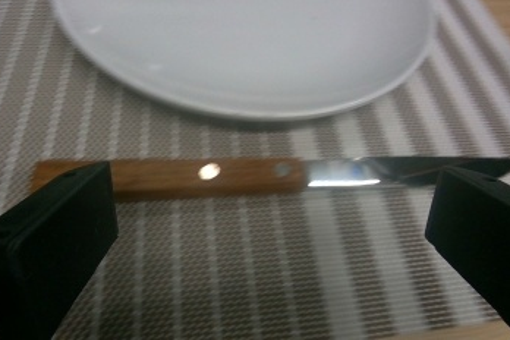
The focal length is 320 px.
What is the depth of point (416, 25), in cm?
16.5
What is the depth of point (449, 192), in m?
0.083
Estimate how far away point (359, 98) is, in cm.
13.4
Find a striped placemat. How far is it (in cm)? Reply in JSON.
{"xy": [314, 264], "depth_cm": 11.6}
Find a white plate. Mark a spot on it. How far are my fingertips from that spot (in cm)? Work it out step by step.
Where the fingertips would meet: at (268, 185), depth ≈ 11.4 cm
White plate: at (246, 53), depth ≈ 16.3 cm
Ahead = object depth - fingertip depth = 16.3 - 11.4 = 4.9 cm
Right of the fingertips ≈ -0.7 cm
Down from the fingertips ≈ -6.4 cm
Straight-line distance = √(ahead² + right² + down²) = √(4.9² + (-0.7)² + (-6.4)²) = 8.1 cm
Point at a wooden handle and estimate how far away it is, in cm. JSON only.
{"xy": [150, 179], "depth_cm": 11.4}
